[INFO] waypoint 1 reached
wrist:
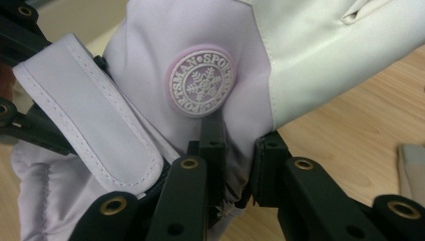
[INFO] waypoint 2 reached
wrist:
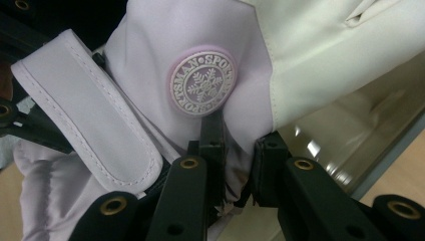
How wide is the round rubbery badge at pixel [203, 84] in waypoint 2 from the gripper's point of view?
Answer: 2.4 centimetres
